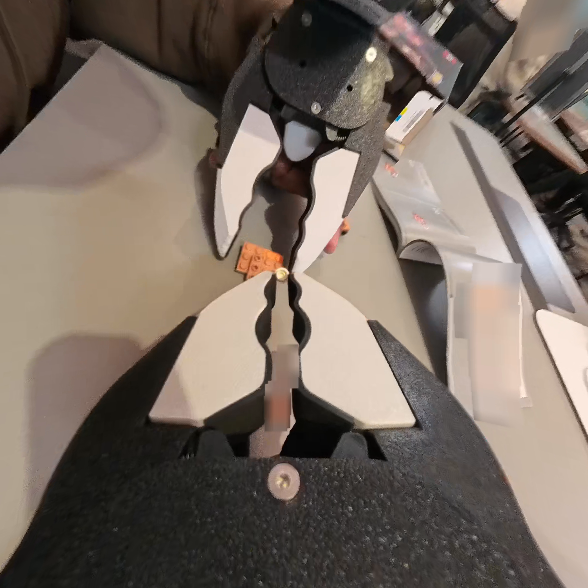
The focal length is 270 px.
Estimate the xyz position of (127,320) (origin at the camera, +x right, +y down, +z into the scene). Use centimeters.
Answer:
(-9.5, 1.5, 15.0)

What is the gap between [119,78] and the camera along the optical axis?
0.226 m

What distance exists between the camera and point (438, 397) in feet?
0.238

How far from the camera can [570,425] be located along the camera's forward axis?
0.305 metres

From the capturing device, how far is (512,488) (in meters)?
0.227

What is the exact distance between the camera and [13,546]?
9.8 centimetres

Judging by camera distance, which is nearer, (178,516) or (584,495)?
(178,516)

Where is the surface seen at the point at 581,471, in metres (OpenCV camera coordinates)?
(0.279, 0.173, 0.278)

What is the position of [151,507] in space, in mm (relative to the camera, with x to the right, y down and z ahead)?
(-24, 36, 46)

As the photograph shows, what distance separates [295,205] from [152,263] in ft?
0.470

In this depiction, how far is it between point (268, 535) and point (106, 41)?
1.209 feet

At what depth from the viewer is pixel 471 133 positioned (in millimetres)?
648

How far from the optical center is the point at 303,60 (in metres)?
0.152

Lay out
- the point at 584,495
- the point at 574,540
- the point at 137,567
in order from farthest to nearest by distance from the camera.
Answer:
the point at 584,495
the point at 574,540
the point at 137,567

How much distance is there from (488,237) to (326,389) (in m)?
0.470

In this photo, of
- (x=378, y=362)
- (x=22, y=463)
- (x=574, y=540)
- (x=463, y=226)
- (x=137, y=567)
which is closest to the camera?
(x=137, y=567)

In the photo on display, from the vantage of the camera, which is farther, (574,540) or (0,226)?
(574,540)

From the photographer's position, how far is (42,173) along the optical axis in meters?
0.162

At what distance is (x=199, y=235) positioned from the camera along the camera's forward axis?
195mm

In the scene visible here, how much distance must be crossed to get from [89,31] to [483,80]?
2.385 metres

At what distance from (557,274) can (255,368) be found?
62.5 cm

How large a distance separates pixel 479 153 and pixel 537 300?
1.233ft

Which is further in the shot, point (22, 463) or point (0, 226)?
point (0, 226)
